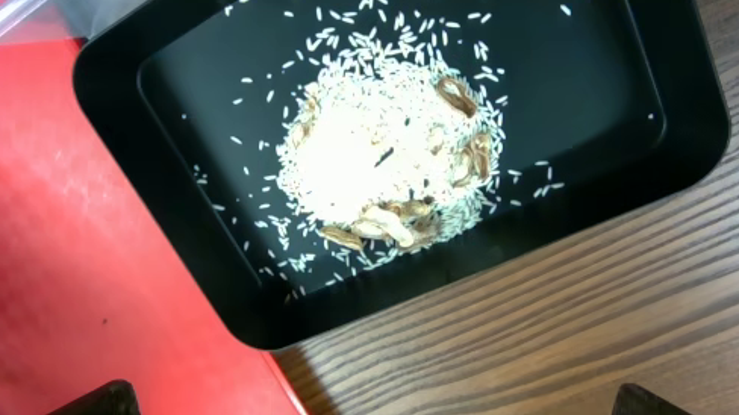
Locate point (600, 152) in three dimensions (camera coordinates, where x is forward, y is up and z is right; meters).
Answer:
(0.258, 0.029, 0.122)

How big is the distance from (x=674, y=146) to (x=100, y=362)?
1.278ft

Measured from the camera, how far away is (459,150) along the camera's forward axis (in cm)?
26.3

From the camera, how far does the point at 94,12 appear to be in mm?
229

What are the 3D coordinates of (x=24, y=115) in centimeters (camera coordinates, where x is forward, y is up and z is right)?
(29.6, 5.5, -20.6)

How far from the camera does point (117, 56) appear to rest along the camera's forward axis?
257 mm

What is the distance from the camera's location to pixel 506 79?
0.253m

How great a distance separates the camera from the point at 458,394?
321mm

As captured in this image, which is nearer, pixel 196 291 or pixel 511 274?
pixel 511 274

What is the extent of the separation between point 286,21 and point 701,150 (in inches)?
8.32

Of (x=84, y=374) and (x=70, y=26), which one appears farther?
(x=84, y=374)

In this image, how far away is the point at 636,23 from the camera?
0.236m

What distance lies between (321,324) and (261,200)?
81 mm

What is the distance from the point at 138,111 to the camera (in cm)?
27.7

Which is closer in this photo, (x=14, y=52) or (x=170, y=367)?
(x=14, y=52)

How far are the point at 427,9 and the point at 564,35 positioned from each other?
68 millimetres

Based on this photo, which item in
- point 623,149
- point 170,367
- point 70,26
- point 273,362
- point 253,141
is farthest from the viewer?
point 170,367

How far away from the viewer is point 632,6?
233 mm

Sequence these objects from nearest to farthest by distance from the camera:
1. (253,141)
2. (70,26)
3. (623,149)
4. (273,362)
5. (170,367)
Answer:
(70,26)
(623,149)
(253,141)
(273,362)
(170,367)

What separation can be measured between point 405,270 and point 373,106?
95 millimetres

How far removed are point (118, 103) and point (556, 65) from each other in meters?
0.230

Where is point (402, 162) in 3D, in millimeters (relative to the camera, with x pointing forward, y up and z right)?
(268, 24, 18)

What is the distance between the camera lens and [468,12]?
24.5 centimetres
